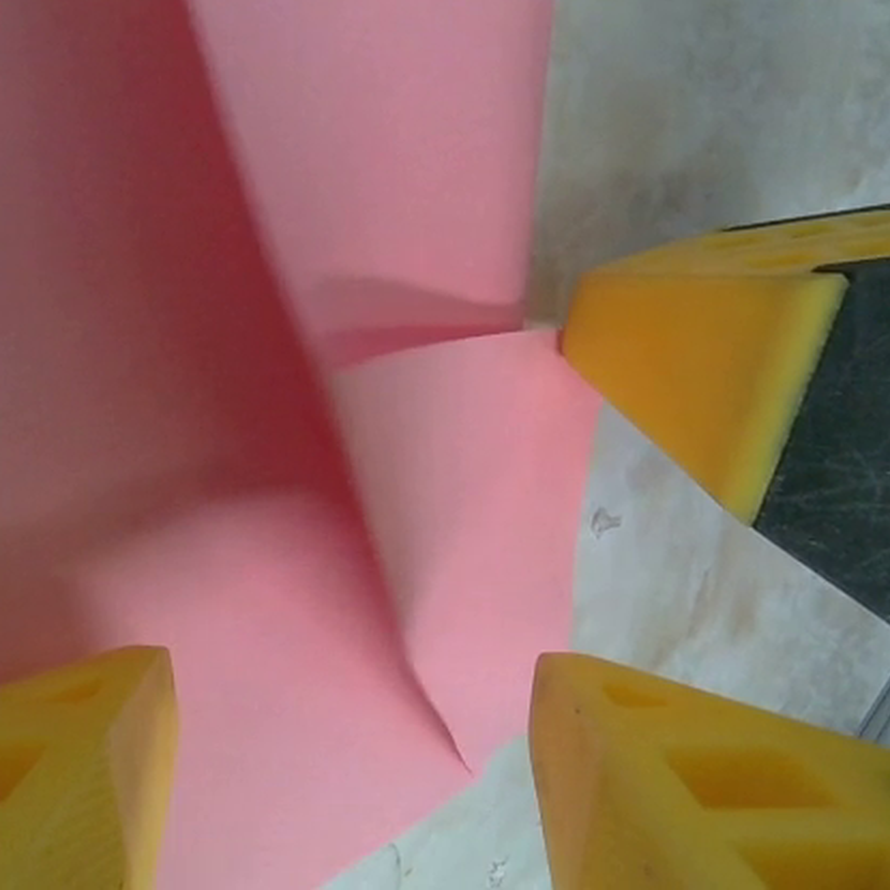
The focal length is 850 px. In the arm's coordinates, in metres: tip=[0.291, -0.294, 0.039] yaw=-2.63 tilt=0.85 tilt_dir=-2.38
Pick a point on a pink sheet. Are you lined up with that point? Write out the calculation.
Pink sheet: at (354, 595)
Where the gripper would land if lowered straight down: (214, 610)
Offset right in the picture ≈ 0.026 m
Offset up in the picture ≈ -0.008 m
Picture right, in the arm's axes = (cos(yaw), sin(yaw)) = (cos(-2.63), sin(-2.63)) = (-0.872, -0.490)
Picture up, in the arm's axes = (-sin(yaw), cos(yaw)) = (0.490, -0.872)
Move = offset right × picture right + offset up × picture up = 0.026 × (-0.872, -0.490) + (-0.008) × (0.490, -0.872) = (-0.027, -0.006) m
Target = tip + move = (0.291, -0.294) + (-0.027, -0.006) = (0.264, -0.300) m
Distance to move = √((-0.027)² + (-0.006)²) = 0.028 m
Lined up (within 0.02 m)? 0.028 ≥ 0.02, so no
